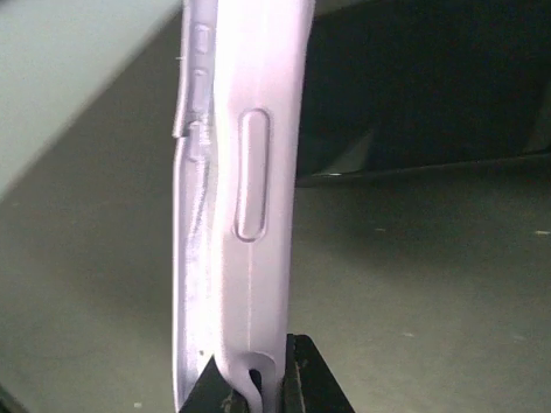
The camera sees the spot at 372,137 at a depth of 20 centimetres.
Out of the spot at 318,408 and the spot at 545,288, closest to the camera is the spot at 318,408.
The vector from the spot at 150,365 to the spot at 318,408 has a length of 22 centimetres.
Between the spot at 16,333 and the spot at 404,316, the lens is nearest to the spot at 404,316.
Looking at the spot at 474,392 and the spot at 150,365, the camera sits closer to the spot at 474,392.
